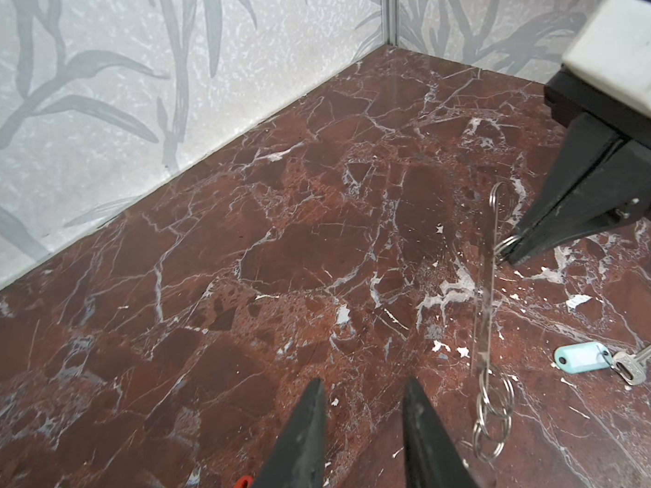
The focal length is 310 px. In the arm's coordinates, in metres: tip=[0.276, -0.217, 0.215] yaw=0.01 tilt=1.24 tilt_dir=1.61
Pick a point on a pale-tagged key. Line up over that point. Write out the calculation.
Pale-tagged key: at (629, 365)
Where the gripper would land: (387, 484)
Error right in the image ≈ 0.221 m
Error up in the image ≈ 0.073 m
Image right, in the arm's axes = (cos(yaw), sin(yaw)) = (cos(0.01), sin(0.01)) = (1.000, 0.010)
Image up, in the arm's axes = (-sin(yaw), cos(yaw)) = (-0.010, 1.000)
Move = error right * image right + error up * image up = 0.221 * (1.000, 0.010) + 0.073 * (-0.010, 1.000) = (0.220, 0.075) m
New position = tip + move = (0.276, -0.217) + (0.220, 0.075) = (0.496, -0.142) m
Length of the move = sqrt(0.220^2 + 0.075^2) = 0.232 m
Lined up before the move (within 0.02 m)? 0.232 >= 0.02, so no
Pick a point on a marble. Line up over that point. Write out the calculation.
Marble: at (122, 377)
Where the gripper would land: (387, 484)
Error right in the image ≈ -0.259 m
Error up in the image ≈ 0.083 m
Image right, in the arm's axes = (cos(yaw), sin(yaw)) = (cos(0.01), sin(0.01)) = (1.000, 0.010)
Image up, in the arm's axes = (-sin(yaw), cos(yaw)) = (-0.010, 1.000)
Move = error right * image right + error up * image up = -0.259 * (1.000, 0.010) + 0.083 * (-0.010, 1.000) = (-0.260, 0.080) m
New position = tip + move = (0.276, -0.217) + (-0.260, 0.080) = (0.016, -0.137) m
Length of the move = sqrt((-0.260)^2 + 0.080^2) = 0.272 m
Lined up before the move (within 0.02 m)? 0.272 >= 0.02, so no
